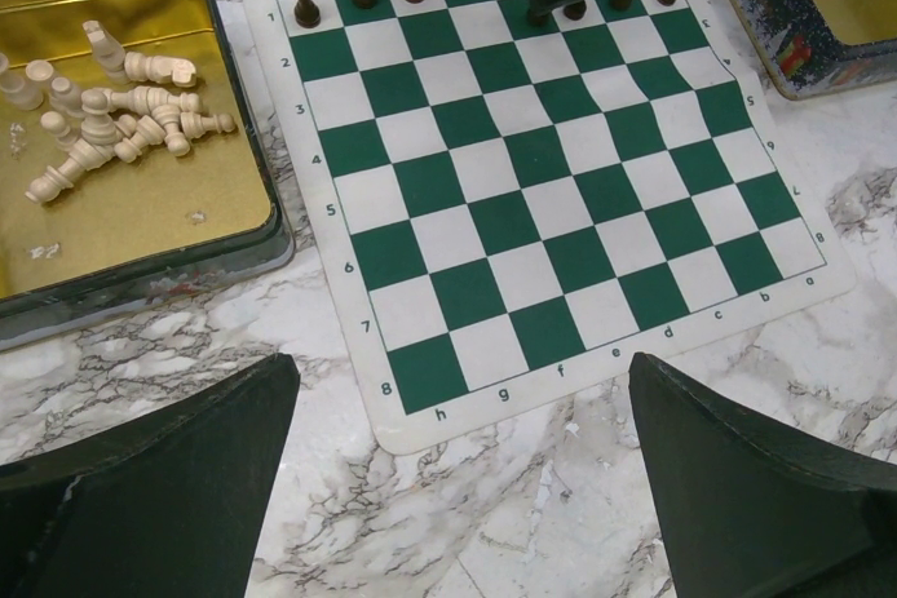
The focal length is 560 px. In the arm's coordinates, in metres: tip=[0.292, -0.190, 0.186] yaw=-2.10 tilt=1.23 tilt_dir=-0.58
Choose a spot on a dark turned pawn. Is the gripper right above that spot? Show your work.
Dark turned pawn: at (306, 10)
Where the gripper would land: (427, 435)
Offset right in the picture ≈ -0.089 m
Offset up in the picture ≈ 0.269 m
Picture right, in the arm's axes = (cos(yaw), sin(yaw)) = (cos(-2.10), sin(-2.10)) = (-0.505, -0.863)
Picture up, in the arm's axes = (-sin(yaw), cos(yaw)) = (0.863, -0.505)
Move = offset right × picture right + offset up × picture up = -0.089 × (-0.505, -0.863) + 0.269 × (0.863, -0.505) = (0.277, -0.059) m
New position = tip + move = (0.292, -0.190) + (0.277, -0.059) = (0.569, -0.249) m
Length of the move = √(0.277² + (-0.059)²) = 0.283 m
Lined up (within 0.02 m)? 0.283 ≥ 0.02, so no
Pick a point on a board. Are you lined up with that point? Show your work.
Board: at (569, 222)
Where the gripper would land: (427, 435)
Offset right in the picture ≈ 0.085 m
Offset up in the picture ≈ 0.132 m
Picture right, in the arm's axes = (cos(yaw), sin(yaw)) = (cos(-2.10), sin(-2.10)) = (-0.505, -0.863)
Picture up, in the arm's axes = (-sin(yaw), cos(yaw)) = (0.863, -0.505)
Move = offset right × picture right + offset up × picture up = 0.085 × (-0.505, -0.863) + 0.132 × (0.863, -0.505) = (0.071, -0.140) m
New position = tip + move = (0.292, -0.190) + (0.071, -0.140) = (0.363, -0.330) m
Length of the move = √(0.071² + (-0.140)²) = 0.157 m
Lined up (within 0.02 m)? 0.157 ≥ 0.02, so no
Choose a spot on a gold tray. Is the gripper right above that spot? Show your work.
Gold tray: at (150, 207)
Where the gripper would land: (427, 435)
Offset right in the picture ≈ -0.163 m
Offset up in the picture ≈ 0.125 m
Picture right, in the arm's axes = (cos(yaw), sin(yaw)) = (cos(-2.10), sin(-2.10)) = (-0.505, -0.863)
Picture up, in the arm's axes = (-sin(yaw), cos(yaw)) = (0.863, -0.505)
Move = offset right × picture right + offset up × picture up = -0.163 × (-0.505, -0.863) + 0.125 × (0.863, -0.505) = (0.190, 0.078) m
New position = tip + move = (0.292, -0.190) + (0.190, 0.078) = (0.482, -0.112) m
Length of the move = √(0.190² + 0.078²) = 0.205 m
Lined up (within 0.02 m)? 0.205 ≥ 0.02, so no
